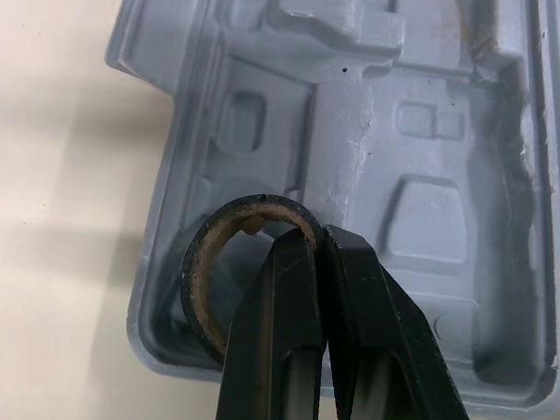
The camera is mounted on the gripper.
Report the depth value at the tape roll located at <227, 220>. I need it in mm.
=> 100 millimetres
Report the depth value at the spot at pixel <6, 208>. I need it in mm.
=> 125 millimetres
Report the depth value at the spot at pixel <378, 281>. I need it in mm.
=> 68 millimetres
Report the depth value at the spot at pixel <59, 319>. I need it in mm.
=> 115 millimetres
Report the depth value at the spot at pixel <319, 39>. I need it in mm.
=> 130 millimetres
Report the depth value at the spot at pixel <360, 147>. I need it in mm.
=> 117 millimetres
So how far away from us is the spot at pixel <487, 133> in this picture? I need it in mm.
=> 124 millimetres
